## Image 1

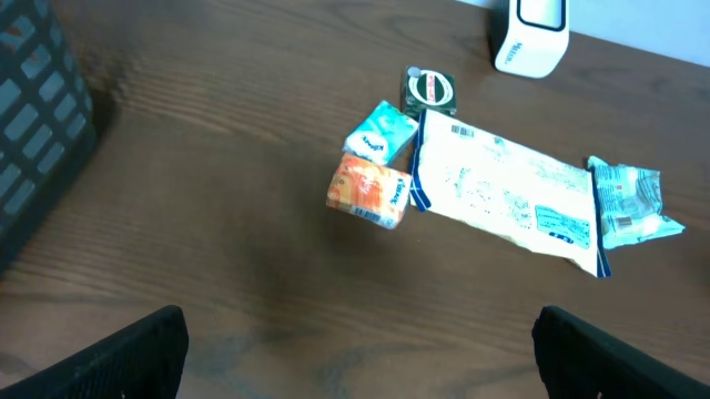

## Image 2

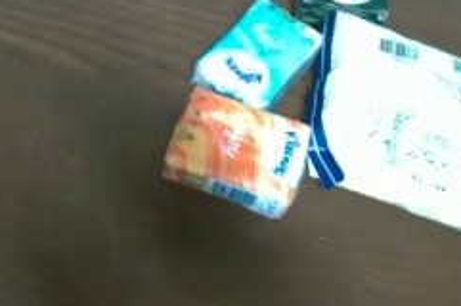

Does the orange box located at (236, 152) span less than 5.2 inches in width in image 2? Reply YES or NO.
YES.

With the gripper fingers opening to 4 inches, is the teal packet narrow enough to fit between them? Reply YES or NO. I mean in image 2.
YES.

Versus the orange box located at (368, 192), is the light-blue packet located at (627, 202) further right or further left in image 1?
right

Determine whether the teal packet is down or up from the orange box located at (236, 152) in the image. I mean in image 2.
up

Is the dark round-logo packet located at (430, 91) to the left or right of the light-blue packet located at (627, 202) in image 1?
left

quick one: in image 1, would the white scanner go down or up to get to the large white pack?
down

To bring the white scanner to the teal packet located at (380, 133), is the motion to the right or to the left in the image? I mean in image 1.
left

